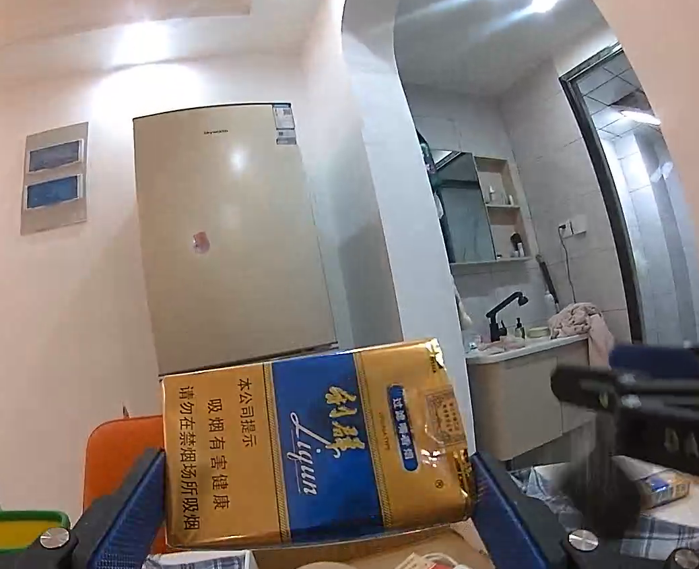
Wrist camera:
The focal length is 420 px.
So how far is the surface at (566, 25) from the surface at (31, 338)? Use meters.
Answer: 2.919 m.
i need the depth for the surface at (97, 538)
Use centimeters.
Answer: 6.1 cm.
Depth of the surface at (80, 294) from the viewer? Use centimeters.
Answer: 139.8 cm.
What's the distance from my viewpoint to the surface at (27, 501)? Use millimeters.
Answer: 1139 mm.
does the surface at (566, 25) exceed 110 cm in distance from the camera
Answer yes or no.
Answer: Yes.
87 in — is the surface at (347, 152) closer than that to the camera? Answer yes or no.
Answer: Yes.
